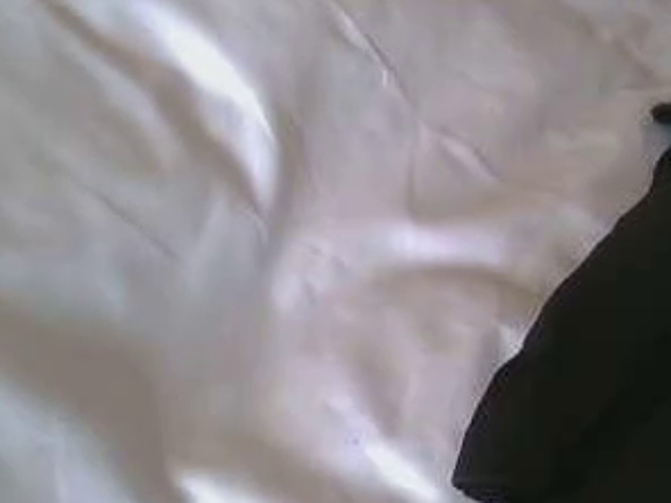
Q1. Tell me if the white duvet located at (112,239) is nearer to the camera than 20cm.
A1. no

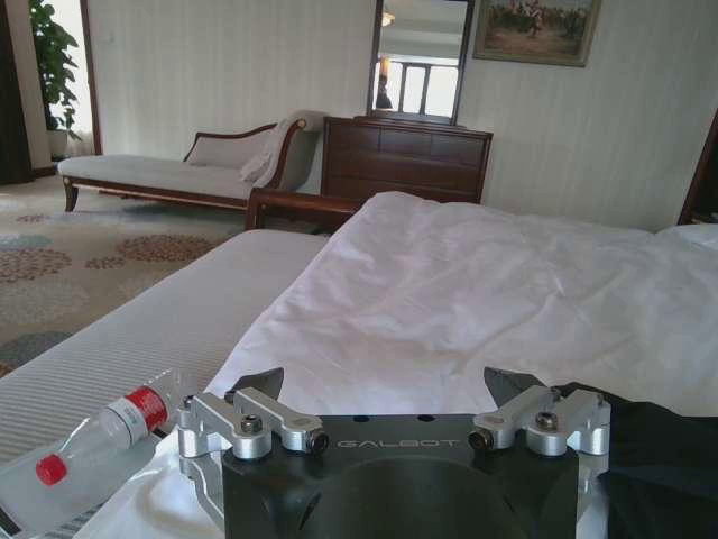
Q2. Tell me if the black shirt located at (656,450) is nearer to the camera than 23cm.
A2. no

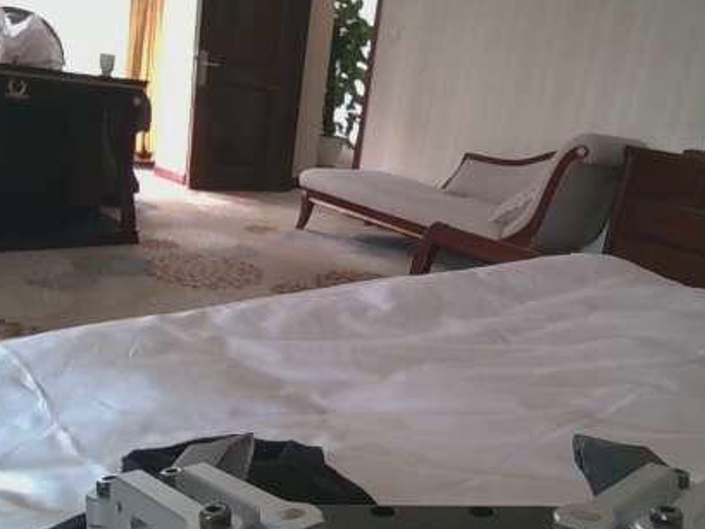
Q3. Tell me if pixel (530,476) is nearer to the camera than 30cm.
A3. no

